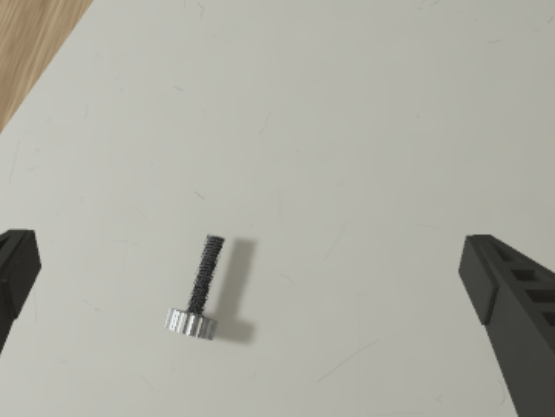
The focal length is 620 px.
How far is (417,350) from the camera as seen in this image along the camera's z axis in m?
0.22

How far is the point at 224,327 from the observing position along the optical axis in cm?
24.3

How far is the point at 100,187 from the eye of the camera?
27.4cm

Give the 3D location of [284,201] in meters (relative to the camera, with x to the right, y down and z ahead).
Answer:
(0.003, -0.003, 0.248)

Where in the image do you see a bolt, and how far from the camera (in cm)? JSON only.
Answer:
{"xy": [200, 296], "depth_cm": 23.6}

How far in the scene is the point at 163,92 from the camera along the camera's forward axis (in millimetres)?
275

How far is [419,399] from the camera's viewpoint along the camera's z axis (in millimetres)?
218

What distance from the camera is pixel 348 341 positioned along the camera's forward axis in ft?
0.75

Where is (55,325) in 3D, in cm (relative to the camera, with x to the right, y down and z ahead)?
(-9.4, 5.0, 26.4)

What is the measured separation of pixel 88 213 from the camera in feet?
0.89

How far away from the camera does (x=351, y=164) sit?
9.57 inches
